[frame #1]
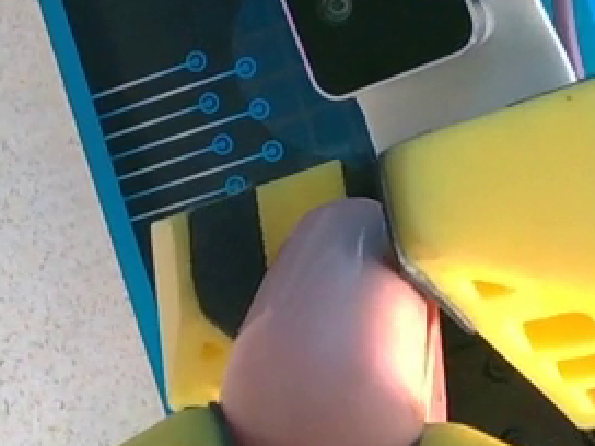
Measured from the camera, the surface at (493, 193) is 10.4 cm away.
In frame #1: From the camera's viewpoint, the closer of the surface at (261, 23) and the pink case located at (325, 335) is the pink case located at (325, 335).
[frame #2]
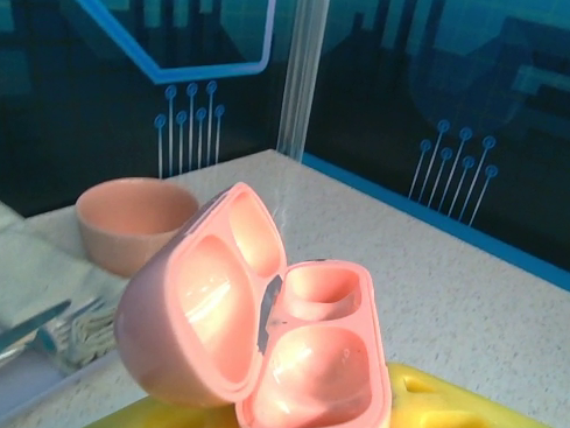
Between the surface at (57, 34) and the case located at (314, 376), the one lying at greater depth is the surface at (57, 34).
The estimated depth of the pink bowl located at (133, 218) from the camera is 50.3 cm.
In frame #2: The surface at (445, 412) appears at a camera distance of 6.6 cm.
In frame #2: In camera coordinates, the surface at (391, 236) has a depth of 62.7 cm.
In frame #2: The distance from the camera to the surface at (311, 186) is 73.3 cm.
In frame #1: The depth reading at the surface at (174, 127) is 71.8 cm.
